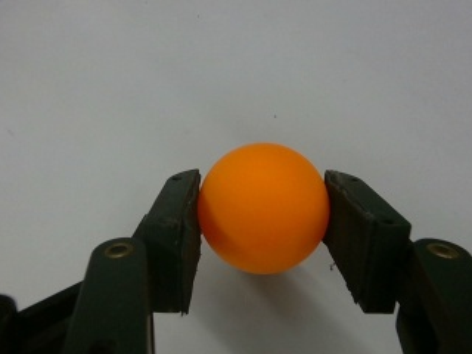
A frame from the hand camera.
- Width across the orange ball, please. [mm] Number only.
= 35
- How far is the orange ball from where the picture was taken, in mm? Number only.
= 78
